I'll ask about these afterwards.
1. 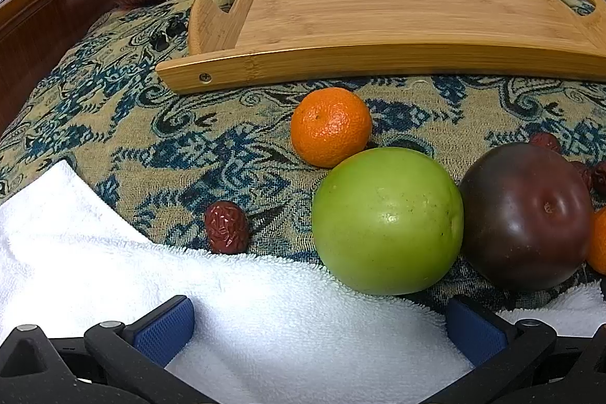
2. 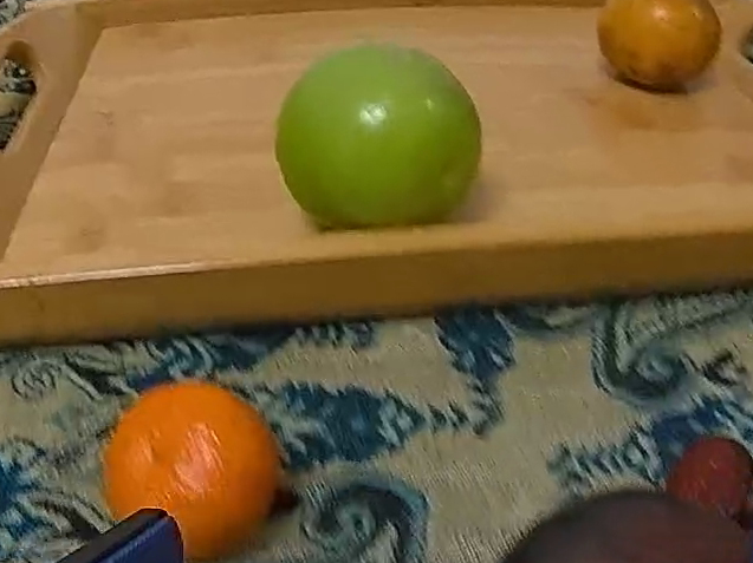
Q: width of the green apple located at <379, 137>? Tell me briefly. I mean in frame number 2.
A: roughly 6 centimeters
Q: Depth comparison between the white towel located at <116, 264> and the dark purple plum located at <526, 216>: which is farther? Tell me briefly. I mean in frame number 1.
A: Probably the white towel.
